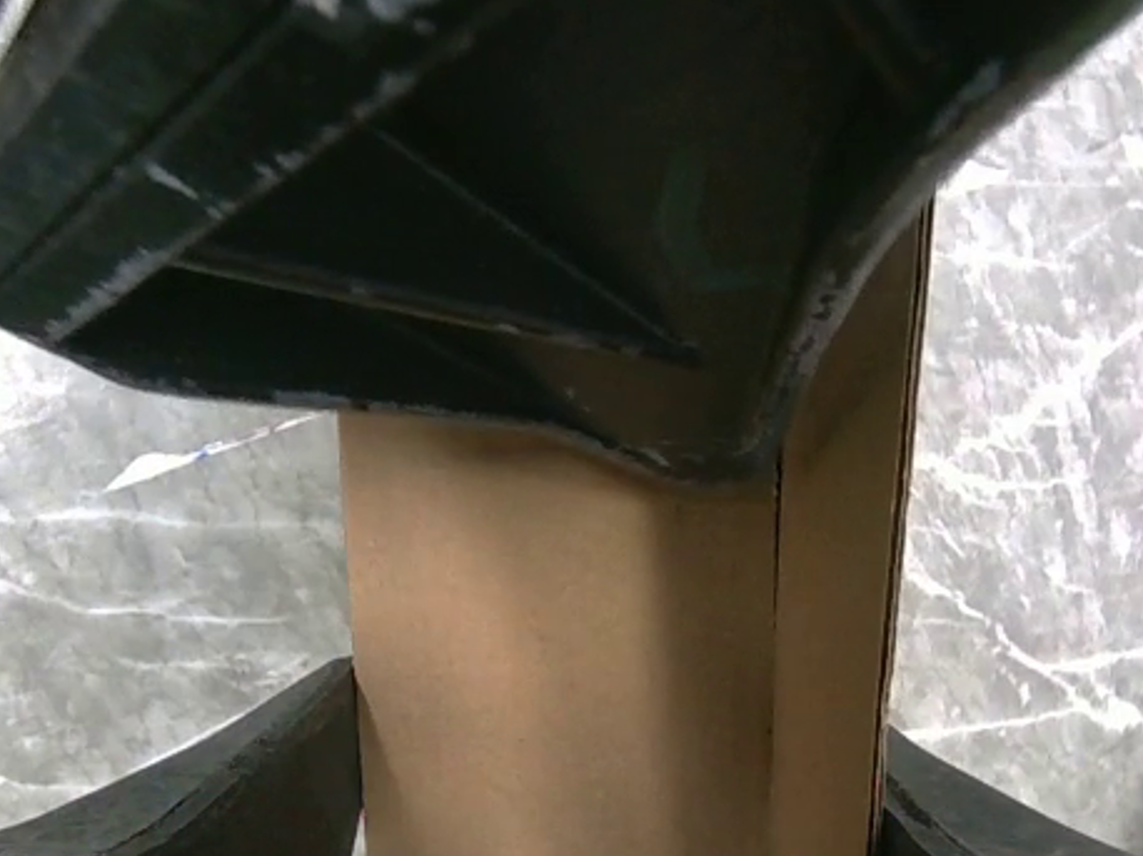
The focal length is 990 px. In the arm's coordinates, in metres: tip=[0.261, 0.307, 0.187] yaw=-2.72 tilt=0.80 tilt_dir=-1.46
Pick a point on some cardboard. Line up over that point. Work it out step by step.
Cardboard: at (622, 675)
Going straight down, the gripper lands at: (570, 685)
Error right in the picture ≈ 0.005 m
Error up in the picture ≈ 0.003 m
Picture right, in the arm's axes = (cos(yaw), sin(yaw)) = (cos(-2.72), sin(-2.72)) = (-0.912, -0.409)
Picture up, in the arm's axes = (-sin(yaw), cos(yaw)) = (0.409, -0.912)
Move = error right × picture right + error up × picture up = 0.005 × (-0.912, -0.409) + 0.003 × (0.409, -0.912) = (-0.003, -0.005) m
New position = tip + move = (0.261, 0.307) + (-0.003, -0.005) = (0.258, 0.302) m
Distance to move = √((-0.003)² + (-0.005)²) = 0.006 m
Lined up already (within 0.02 m)? 0.006 < 0.02, so yes
